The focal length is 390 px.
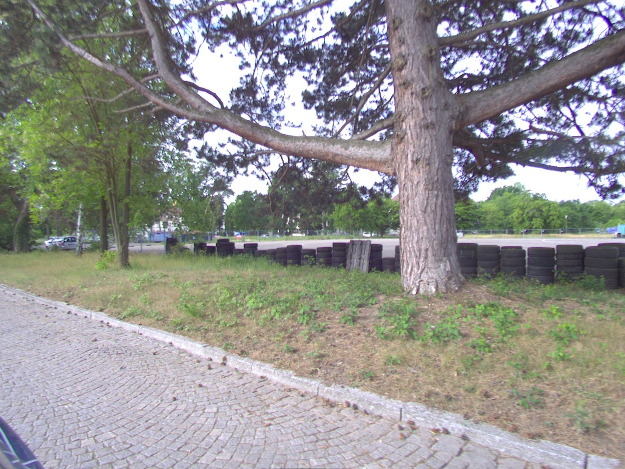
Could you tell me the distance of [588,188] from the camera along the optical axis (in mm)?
8501

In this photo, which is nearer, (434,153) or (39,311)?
(434,153)

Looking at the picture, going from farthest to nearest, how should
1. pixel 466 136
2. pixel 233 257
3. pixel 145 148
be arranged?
pixel 233 257, pixel 145 148, pixel 466 136

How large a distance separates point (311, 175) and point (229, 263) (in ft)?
17.3

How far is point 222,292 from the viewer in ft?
27.0

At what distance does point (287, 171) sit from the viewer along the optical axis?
11.6 metres

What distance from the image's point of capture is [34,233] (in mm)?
34419

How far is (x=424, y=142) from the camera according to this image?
589cm

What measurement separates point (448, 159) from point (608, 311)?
2.92m

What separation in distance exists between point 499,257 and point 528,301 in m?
5.84

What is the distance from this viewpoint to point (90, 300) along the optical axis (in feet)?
26.9

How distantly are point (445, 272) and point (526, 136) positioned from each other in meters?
3.36

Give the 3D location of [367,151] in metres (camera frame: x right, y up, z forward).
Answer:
(1.03, 1.50, 7.27)

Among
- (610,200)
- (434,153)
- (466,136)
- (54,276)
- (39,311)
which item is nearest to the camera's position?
(434,153)

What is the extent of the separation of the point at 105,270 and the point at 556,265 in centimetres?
1351

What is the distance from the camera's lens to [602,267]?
30.8 ft

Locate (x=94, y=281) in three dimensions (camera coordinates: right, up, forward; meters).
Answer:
(-6.01, -1.26, 10.69)

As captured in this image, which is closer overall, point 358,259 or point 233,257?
point 358,259

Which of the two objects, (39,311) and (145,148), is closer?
(39,311)

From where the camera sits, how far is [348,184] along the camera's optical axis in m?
12.7

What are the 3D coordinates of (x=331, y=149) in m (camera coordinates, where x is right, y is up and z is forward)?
(0.37, 1.65, 7.78)

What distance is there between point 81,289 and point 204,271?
3.58 metres

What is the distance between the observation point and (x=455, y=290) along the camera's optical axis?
5661 millimetres
